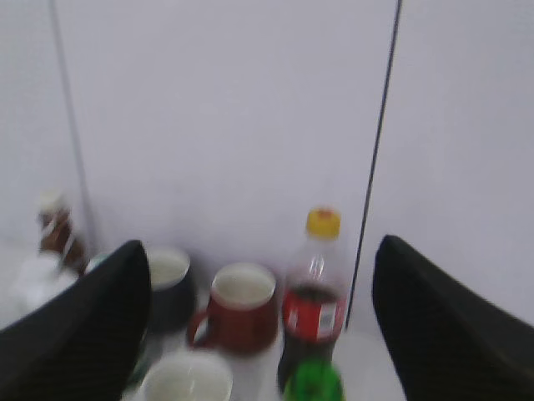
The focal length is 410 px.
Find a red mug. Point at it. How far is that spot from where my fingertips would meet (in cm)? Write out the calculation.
Where the fingertips would meet: pixel (264, 271), depth ≈ 12.1 cm
Red mug: pixel (239, 313), depth ≈ 46.2 cm
Ahead = object depth - fingertip depth = 46.2 - 12.1 = 34.1 cm
Right of the fingertips ≈ -3.1 cm
Down from the fingertips ≈ 11.9 cm
Total distance = √(ahead² + right² + down²) = √(34.1² + (-3.1)² + 11.9²) = 36.2 cm
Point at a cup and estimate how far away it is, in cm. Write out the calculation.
Location: (173, 287)
Opposite edges: (171, 248), (172, 331)
Span in pixels = √((172 - 171)² + (331 - 248)²) = 83 px
Physical span ≈ 10.9 cm
Distance = focal length · physical span / span in pixels = 410 · 10.9 / 83 = 53.8 cm
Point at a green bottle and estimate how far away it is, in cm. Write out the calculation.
Location: (315, 382)
Opposite edges: (289, 380), (340, 380)
Span in pixels = 340 - 289 = 51 px
Physical span ≈ 5.0 cm
Distance = focal length · physical span / span in pixels = 410 · 5.0 / 51 = 40.2 cm
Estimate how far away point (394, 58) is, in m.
0.40
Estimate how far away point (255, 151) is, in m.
0.49
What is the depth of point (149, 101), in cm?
50.8
